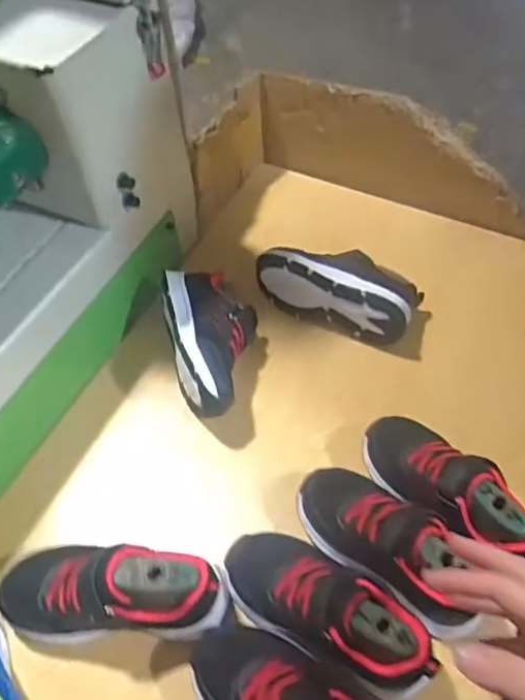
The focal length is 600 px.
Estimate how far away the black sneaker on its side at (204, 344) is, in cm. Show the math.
Edges: (206, 272), (206, 418)
Physical size parallel to the image plane ≈ 15.4 cm
Apparent size = 418 − 272 = 146 px
Distance from the camera = focal length × physical size / apparent size = 600 × 15.4 / 146 = 63.3 cm
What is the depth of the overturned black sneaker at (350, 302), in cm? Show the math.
Edges: (257, 257), (413, 317)
Physical size parallel to the image plane ≈ 18.7 cm
Apparent size = √((413 − 257)² + (317 − 257)²) = 167 px
Distance from the camera = focal length × physical size / apparent size = 600 × 18.7 / 167 = 67.2 cm
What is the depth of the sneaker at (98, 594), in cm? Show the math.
Edges: (0, 597), (229, 597)
Physical size parallel to the image plane ≈ 18.7 cm
Apparent size = 229 − 0 = 229 px
Distance from the camera = focal length × physical size / apparent size = 600 × 18.7 / 229 = 49.0 cm
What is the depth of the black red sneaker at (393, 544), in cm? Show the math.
Edges: (305, 476), (513, 635)
Physical size parallel to the image plane ≈ 21.6 cm
Apparent size = √((513 − 305)² + (635 − 476)²) = 262 px
Distance from the camera = focal length × physical size / apparent size = 600 × 21.6 / 262 = 49.5 cm
